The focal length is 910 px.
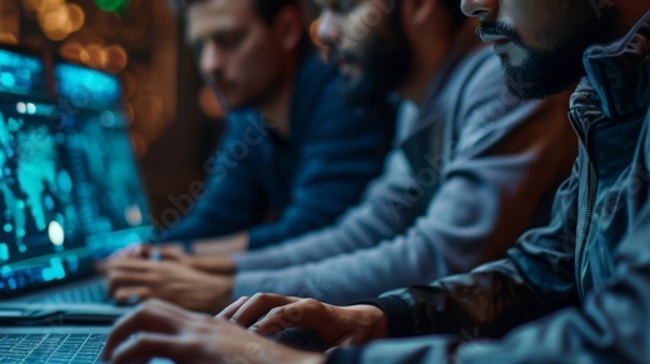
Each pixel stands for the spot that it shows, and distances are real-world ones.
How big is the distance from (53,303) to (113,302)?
13 centimetres

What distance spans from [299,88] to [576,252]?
159 centimetres

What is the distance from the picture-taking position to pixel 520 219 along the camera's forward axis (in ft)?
4.79

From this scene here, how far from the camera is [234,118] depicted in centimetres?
303

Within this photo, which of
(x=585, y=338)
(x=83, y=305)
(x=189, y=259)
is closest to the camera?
(x=585, y=338)

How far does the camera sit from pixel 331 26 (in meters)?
2.06

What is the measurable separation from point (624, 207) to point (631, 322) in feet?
0.95

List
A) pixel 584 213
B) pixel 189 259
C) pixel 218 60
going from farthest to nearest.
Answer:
1. pixel 218 60
2. pixel 189 259
3. pixel 584 213

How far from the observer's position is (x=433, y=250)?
59.2 inches

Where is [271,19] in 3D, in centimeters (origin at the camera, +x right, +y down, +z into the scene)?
(-16, -49, 272)

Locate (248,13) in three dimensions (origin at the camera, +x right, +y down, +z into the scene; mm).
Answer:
(-231, -505, 2683)

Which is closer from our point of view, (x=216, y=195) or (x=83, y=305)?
(x=83, y=305)

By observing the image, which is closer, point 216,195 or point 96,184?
point 96,184

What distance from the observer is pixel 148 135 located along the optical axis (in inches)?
286

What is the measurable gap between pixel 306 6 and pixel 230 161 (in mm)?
555

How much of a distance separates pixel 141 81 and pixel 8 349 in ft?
20.9

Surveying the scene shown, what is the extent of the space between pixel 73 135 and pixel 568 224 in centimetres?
114

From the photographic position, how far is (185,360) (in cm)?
81

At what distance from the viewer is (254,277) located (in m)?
1.57

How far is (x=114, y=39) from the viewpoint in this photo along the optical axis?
7168mm

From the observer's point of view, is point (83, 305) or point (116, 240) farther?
point (116, 240)

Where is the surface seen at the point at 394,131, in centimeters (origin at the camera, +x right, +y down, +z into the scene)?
(18, -13, 240)

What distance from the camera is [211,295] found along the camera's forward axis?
155 cm
